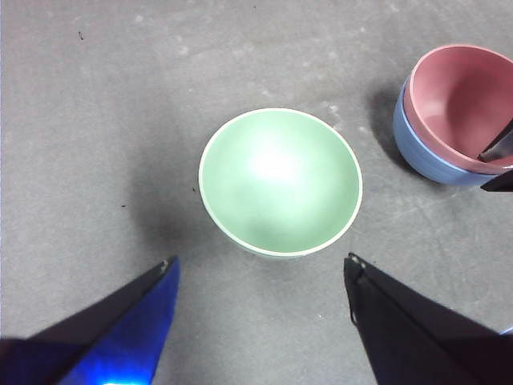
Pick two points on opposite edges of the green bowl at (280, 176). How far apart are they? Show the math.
True span ≈ 14.7 cm
Edge pixels: (199, 182), (361, 182)
Apparent span = 361 - 199 = 162 px
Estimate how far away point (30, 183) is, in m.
0.391
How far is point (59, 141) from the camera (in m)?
0.414
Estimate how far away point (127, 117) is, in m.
0.436
